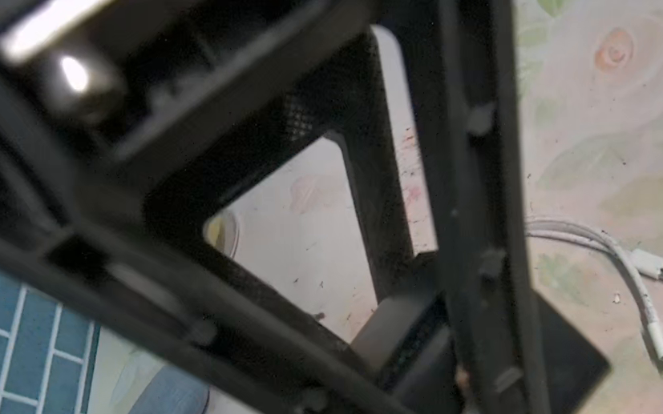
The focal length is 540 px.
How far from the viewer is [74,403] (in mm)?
581

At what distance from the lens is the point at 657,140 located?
1.012 ft

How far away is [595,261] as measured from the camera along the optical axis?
0.29 metres

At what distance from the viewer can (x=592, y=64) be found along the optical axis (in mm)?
366

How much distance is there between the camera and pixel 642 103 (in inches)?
12.87

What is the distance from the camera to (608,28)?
37.1 cm

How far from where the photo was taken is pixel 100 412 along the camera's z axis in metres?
0.56

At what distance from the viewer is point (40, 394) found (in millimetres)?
561
